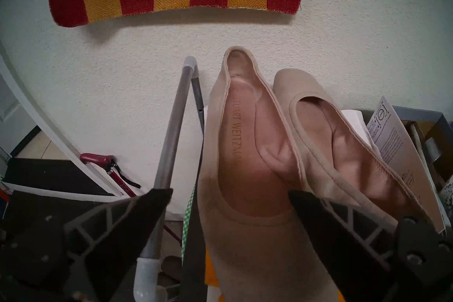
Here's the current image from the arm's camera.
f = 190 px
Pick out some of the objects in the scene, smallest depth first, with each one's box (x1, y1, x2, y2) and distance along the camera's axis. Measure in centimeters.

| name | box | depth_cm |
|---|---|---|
| orange plastic item | [204, 248, 219, 287] | 12.8 |
| beige ballet flat shoe | [273, 69, 431, 226] | 18.8 |
| grey metal pipe rack | [140, 56, 204, 259] | 23.7 |
| red handled cane | [80, 153, 182, 246] | 52.2 |

